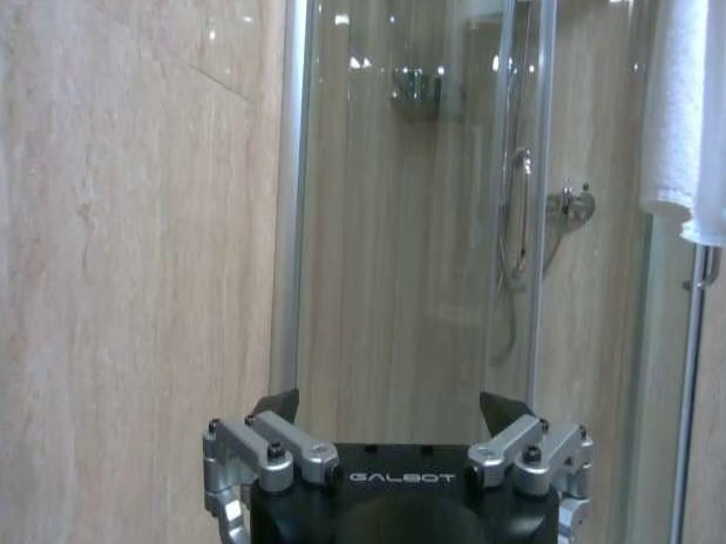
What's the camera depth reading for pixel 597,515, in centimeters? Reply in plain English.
The depth is 122.8 centimeters.
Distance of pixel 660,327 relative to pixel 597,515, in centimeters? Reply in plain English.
Best guess: 50.8 centimeters.
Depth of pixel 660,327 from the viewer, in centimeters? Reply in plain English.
111.8 centimeters, roughly.
